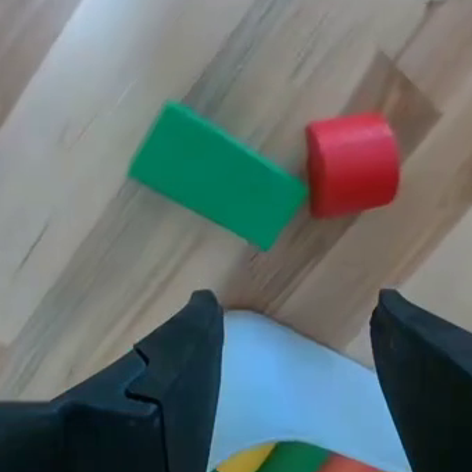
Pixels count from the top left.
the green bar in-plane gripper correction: left 0.9 inches, up 0.9 inches
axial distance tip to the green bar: 2.3 inches
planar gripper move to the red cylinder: right 1.0 inches, up 1.0 inches
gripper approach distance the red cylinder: 2.5 inches
